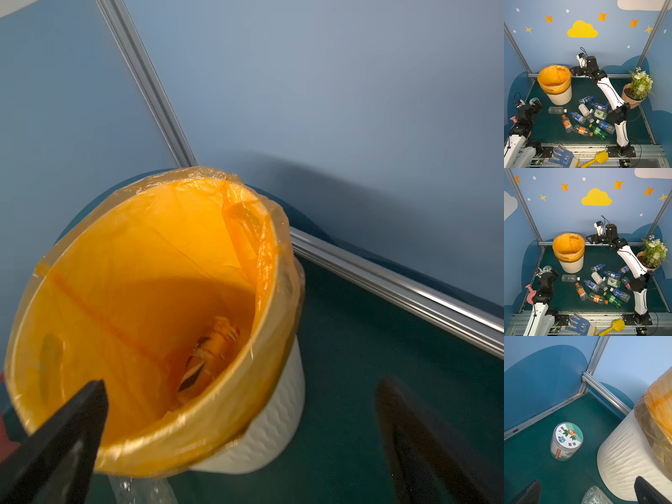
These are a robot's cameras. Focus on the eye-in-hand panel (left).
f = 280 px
- How far must I push the gripper forward so the fingertips line up with the brown bottle @ (x=208, y=348)?
- 237 mm
- side-to-side offset of the brown bottle @ (x=208, y=348) from fingertips
- left: 35 mm
